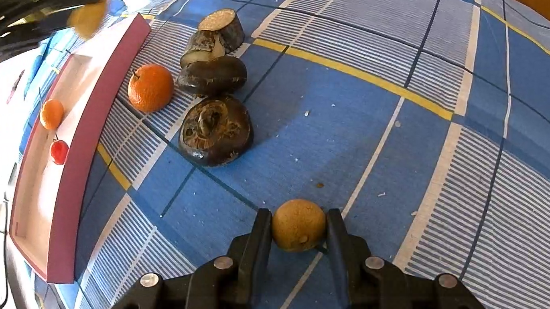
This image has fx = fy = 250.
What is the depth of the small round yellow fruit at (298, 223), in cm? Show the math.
Physical span: about 2.5 cm
Edge pixels: (298, 198), (298, 251)
Span in pixels = 251 - 198 = 53 px
Depth = focal length * physical span / span in pixels = 250 * 2.5 / 53 = 11.8 cm
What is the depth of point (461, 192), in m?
0.118
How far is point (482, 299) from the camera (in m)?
0.090
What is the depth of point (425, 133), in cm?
13.6
